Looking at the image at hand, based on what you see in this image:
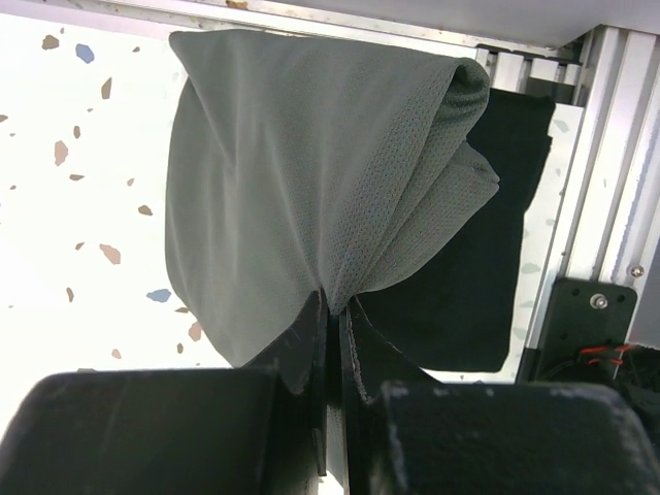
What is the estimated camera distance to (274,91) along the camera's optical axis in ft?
0.583

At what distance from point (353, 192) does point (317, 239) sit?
2.2 centimetres

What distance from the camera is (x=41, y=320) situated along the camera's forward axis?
356 mm

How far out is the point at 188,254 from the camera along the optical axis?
0.278 meters

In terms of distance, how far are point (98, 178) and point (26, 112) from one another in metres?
0.074

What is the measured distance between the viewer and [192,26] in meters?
0.320

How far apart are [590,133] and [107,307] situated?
17.02 inches

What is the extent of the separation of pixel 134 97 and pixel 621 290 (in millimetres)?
436

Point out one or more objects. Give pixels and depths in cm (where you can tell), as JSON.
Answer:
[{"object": "aluminium frame rail", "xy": [608, 155], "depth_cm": 32.6}, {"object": "olive-grey shirt", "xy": [290, 166]}, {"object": "black shirt", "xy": [474, 299], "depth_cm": 32.3}]

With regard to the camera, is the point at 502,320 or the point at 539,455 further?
the point at 502,320

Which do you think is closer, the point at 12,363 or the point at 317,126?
the point at 317,126

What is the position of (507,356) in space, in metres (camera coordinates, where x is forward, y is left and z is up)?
(0.366, -0.154, -0.093)

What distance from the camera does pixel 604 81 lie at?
316 millimetres

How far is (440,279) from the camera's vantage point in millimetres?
321

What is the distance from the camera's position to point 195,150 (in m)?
0.263

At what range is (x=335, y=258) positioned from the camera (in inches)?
4.73

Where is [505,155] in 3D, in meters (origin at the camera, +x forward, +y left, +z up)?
(0.303, -0.126, 0.074)

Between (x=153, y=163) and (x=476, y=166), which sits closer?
(x=476, y=166)
